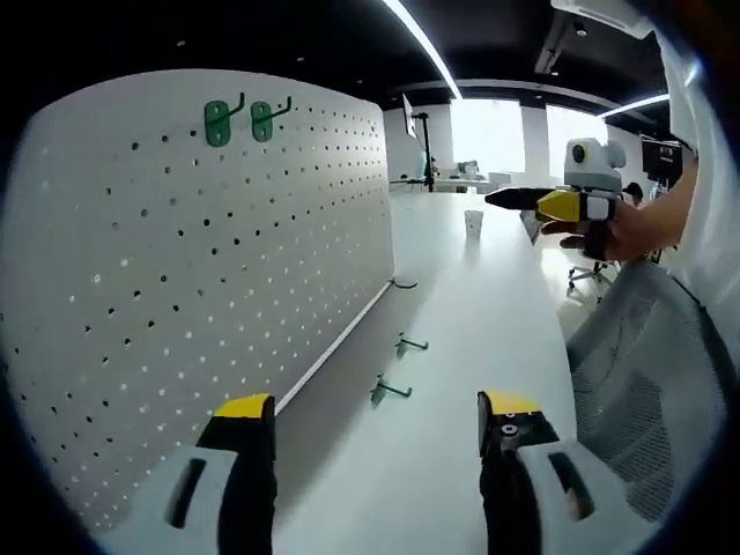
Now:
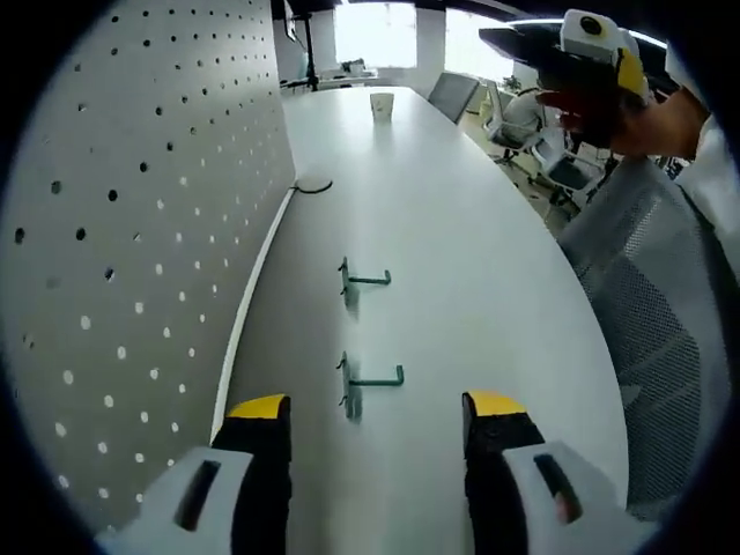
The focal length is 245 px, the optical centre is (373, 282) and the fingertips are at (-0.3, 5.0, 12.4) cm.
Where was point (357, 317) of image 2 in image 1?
[400, 361]
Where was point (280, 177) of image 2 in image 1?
[378, 261]
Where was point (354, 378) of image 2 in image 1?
[382, 384]
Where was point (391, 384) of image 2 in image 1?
[401, 393]
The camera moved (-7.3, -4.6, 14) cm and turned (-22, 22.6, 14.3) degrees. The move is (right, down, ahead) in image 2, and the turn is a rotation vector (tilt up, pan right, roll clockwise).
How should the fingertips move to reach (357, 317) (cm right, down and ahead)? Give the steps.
Same point in image 1: (400, 361)
Lens distortion: too large to triangulate
Depth: about 19.5 cm
Right of the camera = (x - centre x) * depth / focal length = (357 - 373) * 19.5 / 245 = -1.3 cm
Down from the camera = (y - centre y) * depth / focal length = (317 - 282) * 19.5 / 245 = 2.8 cm
Offset = (right, down, depth) - fingertips = (-1.3, 2.8, 19.5) - (-0.3, 5.0, 12.4) = (-1.0, -2.2, 7.1) cm
Between the fingers? no
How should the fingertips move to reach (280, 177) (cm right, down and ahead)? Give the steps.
Same point in image 1: (378, 261)
Lens distortion: too large to triangulate
Depth: about 27.7 cm
Right of the camera: about -12.0 cm
Down from the camera: about -13.5 cm
Offset = (right, down, depth) - fingertips = (-12.0, -13.5, 27.7) - (-0.3, 5.0, 12.4) = (-11.7, -18.5, 15.3) cm
Between the fingers? no
